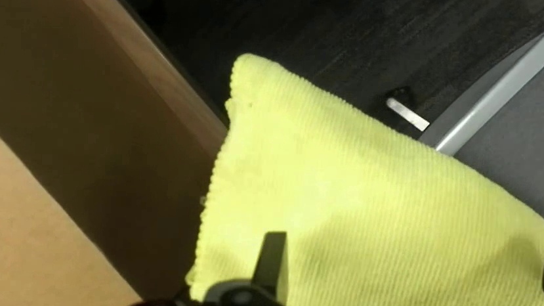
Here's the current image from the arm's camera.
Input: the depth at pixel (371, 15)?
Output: Its depth is about 122.4 centimeters.
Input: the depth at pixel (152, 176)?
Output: Its depth is about 42.6 centimeters.
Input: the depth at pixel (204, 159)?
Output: Its depth is about 54.9 centimeters.
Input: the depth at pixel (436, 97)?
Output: Its depth is about 122.0 centimeters.
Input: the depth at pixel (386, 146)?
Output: Its depth is about 17.0 centimeters.
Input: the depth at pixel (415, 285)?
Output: Its depth is about 16.1 centimeters.
